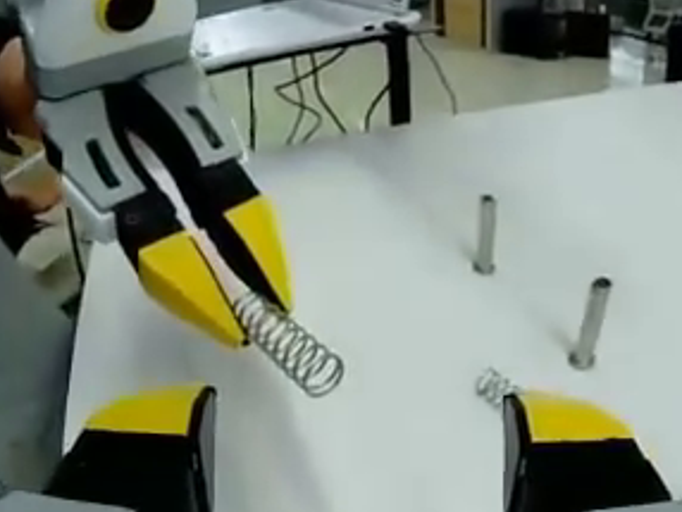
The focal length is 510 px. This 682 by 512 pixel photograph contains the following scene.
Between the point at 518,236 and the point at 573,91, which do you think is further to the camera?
the point at 573,91

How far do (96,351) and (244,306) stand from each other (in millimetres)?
183

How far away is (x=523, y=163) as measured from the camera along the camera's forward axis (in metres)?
0.520

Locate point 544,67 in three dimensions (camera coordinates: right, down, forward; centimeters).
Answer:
(186.5, -166.4, 409.0)

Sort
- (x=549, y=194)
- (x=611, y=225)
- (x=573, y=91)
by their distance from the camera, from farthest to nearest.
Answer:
1. (x=573, y=91)
2. (x=549, y=194)
3. (x=611, y=225)

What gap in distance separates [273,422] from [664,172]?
47.6 cm

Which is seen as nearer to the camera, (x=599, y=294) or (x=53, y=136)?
(x=53, y=136)

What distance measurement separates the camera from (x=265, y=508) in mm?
213

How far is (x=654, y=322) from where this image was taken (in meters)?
0.286

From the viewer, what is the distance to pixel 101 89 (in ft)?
0.646

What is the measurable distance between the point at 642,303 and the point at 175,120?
0.311 m

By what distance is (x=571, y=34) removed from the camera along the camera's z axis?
4362mm

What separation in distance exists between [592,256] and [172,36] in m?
0.331

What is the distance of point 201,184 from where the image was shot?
0.660ft

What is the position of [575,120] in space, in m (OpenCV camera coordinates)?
(0.325, -0.179, 0.625)

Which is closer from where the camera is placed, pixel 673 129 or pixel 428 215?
pixel 428 215

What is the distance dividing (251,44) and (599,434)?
0.503 m

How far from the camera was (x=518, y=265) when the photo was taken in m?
0.362

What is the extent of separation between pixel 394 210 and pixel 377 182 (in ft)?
0.219

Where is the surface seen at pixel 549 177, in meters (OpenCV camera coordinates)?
(0.215, -0.076, 0.485)

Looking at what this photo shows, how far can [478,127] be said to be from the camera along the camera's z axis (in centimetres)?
62.7

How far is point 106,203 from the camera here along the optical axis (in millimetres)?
178

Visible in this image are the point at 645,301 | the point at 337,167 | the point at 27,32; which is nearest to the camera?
the point at 27,32
